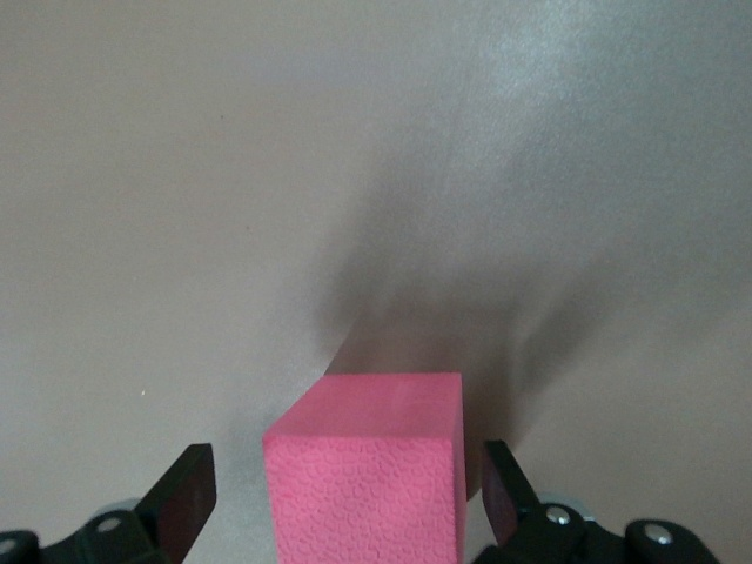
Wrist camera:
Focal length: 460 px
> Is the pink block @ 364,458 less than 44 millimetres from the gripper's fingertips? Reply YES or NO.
YES
